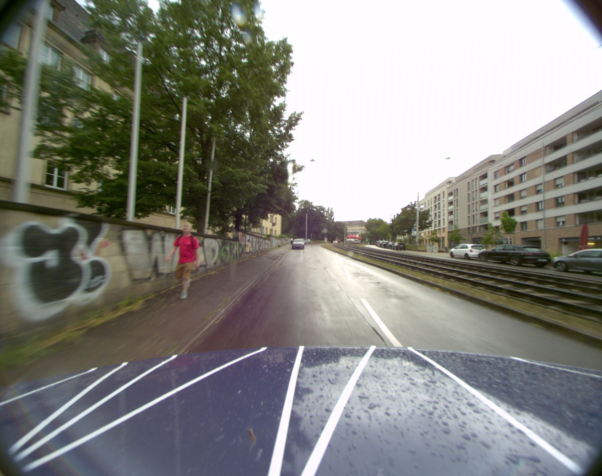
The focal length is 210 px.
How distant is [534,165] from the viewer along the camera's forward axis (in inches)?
1388

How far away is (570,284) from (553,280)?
1.83 feet

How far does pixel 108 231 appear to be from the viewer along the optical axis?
12.5ft

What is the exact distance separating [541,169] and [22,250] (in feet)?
177

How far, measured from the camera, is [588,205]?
90.3 feet

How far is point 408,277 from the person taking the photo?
8.75m

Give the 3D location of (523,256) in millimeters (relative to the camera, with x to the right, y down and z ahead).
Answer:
(15732, 1108, 15051)

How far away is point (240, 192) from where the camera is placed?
885 cm

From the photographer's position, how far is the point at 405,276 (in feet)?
29.4

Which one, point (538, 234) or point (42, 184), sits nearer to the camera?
point (42, 184)

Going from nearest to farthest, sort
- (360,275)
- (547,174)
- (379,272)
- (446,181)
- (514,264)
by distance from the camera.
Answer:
1. (360,275)
2. (379,272)
3. (514,264)
4. (547,174)
5. (446,181)

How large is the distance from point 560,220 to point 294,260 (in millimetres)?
41771

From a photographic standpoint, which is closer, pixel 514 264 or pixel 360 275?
pixel 360 275

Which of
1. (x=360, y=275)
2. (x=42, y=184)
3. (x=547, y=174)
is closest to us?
(x=360, y=275)

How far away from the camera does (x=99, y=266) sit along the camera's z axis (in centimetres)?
371

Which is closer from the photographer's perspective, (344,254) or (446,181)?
(344,254)

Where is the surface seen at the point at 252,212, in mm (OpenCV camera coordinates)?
(-4100, -2328, 17449)

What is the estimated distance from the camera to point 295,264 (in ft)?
45.1

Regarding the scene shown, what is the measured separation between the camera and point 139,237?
4.60 metres

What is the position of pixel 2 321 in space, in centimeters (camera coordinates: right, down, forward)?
(-355, 95, 250)

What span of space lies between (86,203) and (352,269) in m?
13.2

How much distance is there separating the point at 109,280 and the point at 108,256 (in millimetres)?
433

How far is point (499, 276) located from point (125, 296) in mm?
13925
